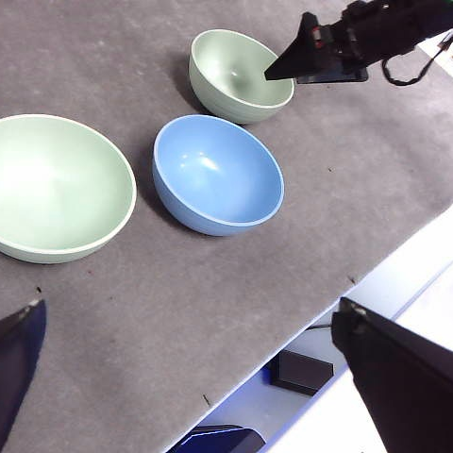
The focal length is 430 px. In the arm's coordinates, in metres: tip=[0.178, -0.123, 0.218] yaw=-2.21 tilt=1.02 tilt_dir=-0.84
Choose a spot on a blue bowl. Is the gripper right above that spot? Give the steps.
Blue bowl: pixel (219, 176)
Where the gripper would land: (93, 442)
Gap right in the image ~ 0.101 m
Gap up in the image ~ 0.273 m
Image right, in the arm's axes = (cos(yaw), sin(yaw)) = (cos(-2.21), sin(-2.21)) = (-0.597, -0.803)
Image up, in the arm's axes = (-sin(yaw), cos(yaw)) = (0.803, -0.597)
Move = gap right * image right + gap up * image up = 0.101 * (-0.597, -0.803) + 0.273 * (0.803, -0.597) = (0.159, -0.244) m
Target = tip + move = (0.178, -0.123) + (0.159, -0.244) = (0.337, -0.367) m
Distance to move = sqrt(0.159**2 + (-0.244)**2) = 0.291 m
Lined up (within 0.02 m)? 0.291 >= 0.02, so no
